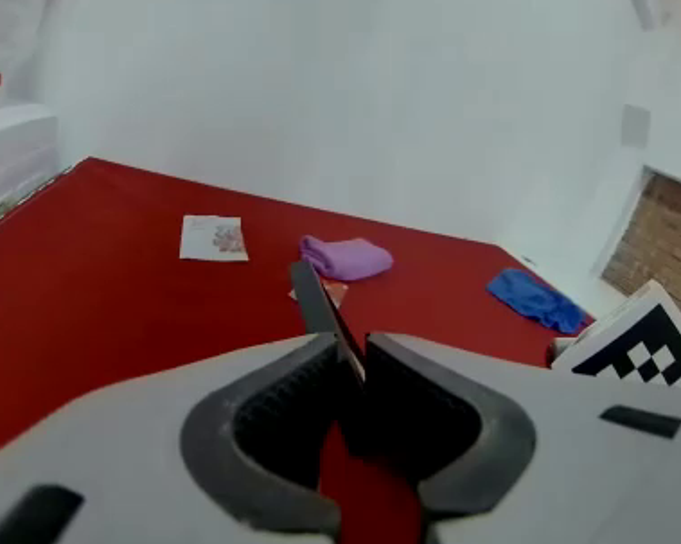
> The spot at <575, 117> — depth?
67.4 centimeters
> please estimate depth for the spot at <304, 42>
36.8 centimeters
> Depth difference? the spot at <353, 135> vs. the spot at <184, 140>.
9.1 centimeters
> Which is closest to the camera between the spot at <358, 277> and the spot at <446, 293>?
the spot at <358, 277>
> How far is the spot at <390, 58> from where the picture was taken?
42.5 centimeters
